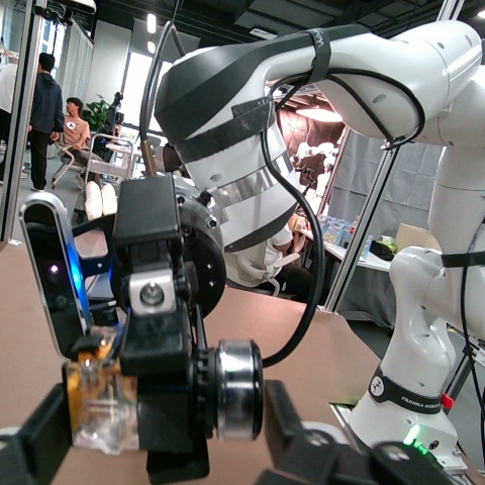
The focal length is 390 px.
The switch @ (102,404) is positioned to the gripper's left.
